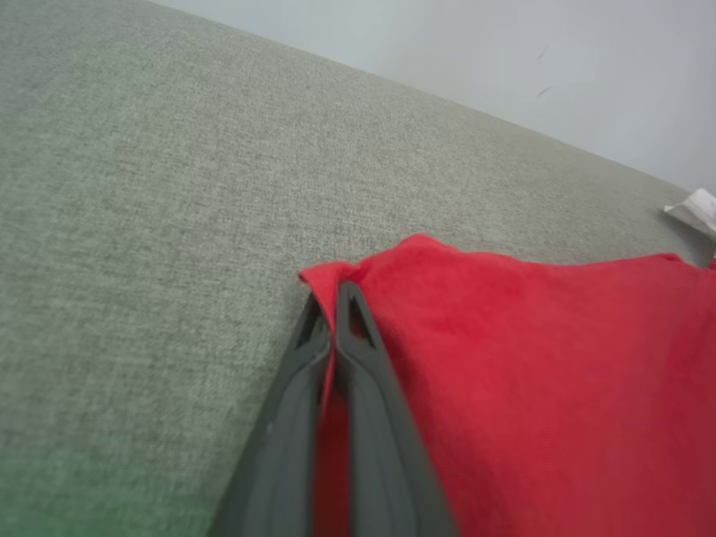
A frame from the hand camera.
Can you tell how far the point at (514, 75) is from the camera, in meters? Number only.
0.448
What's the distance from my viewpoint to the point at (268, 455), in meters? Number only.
0.058
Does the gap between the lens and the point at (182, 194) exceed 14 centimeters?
No
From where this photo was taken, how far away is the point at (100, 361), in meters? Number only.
0.070
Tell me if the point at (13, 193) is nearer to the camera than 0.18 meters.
Yes
